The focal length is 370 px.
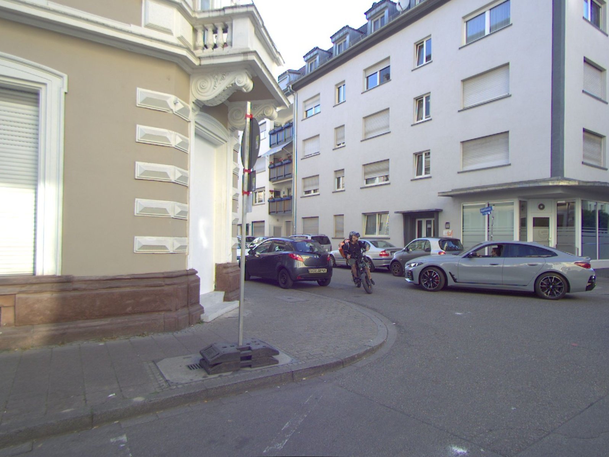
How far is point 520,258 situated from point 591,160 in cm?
936

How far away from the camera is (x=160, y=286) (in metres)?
5.72

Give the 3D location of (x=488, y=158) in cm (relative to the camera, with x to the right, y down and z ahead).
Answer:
(784, -285, 1604)

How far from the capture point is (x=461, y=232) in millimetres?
16937

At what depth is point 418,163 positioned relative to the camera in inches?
805

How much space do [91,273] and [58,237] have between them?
2.08ft

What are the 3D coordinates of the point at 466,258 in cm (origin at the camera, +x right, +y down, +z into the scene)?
(443, 80, 1033)

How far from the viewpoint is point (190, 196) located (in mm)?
7057

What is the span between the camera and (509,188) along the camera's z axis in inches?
596

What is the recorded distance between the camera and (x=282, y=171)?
29.6 m

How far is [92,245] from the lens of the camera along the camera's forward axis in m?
5.33

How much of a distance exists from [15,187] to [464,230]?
16.2 meters

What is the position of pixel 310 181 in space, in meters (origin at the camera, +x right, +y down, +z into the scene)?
(0.38, -3.21, 27.01)

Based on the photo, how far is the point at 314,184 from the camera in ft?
86.9

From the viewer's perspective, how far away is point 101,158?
5.38m

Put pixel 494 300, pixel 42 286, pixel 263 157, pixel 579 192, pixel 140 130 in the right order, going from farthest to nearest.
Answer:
pixel 263 157
pixel 579 192
pixel 494 300
pixel 140 130
pixel 42 286

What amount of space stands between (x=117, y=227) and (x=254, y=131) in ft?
8.76

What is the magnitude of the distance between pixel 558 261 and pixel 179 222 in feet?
30.2

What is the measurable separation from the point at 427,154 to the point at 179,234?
15066 mm

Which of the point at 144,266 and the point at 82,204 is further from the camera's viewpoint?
the point at 144,266

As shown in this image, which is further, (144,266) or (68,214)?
(144,266)

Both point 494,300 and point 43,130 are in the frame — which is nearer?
point 43,130

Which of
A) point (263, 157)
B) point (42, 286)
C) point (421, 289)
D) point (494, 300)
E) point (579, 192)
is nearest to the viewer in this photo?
point (42, 286)
